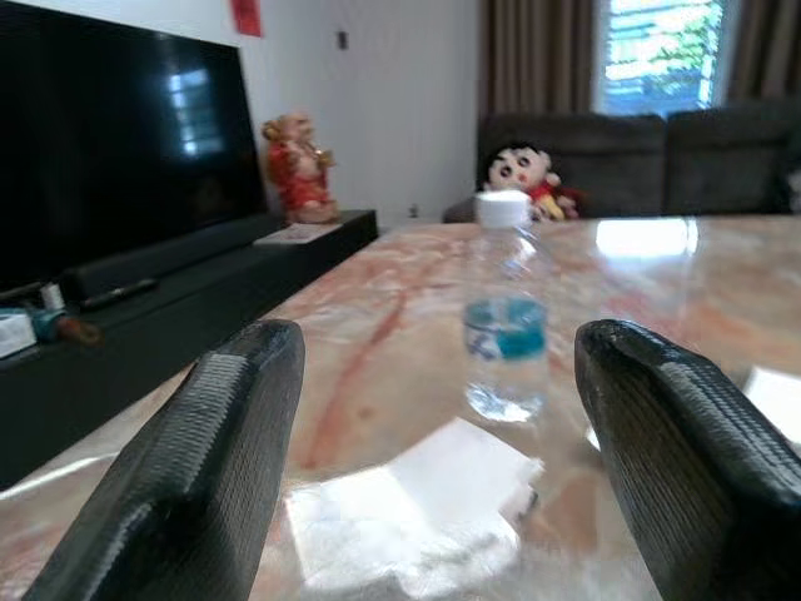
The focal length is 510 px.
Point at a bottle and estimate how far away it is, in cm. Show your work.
Pixel: (505, 318)
Opposite edges: (504, 421), (509, 191)
Size in the image = √((509 − 504)² + (421 − 191)²) = 230 px
Actual size ≈ 13.7 cm
Depth = focal length × actual size / size in the image = 510 × 13.7 / 230 = 30.4 cm
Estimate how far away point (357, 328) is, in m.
0.474
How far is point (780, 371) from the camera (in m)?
0.339
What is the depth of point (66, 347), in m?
0.925
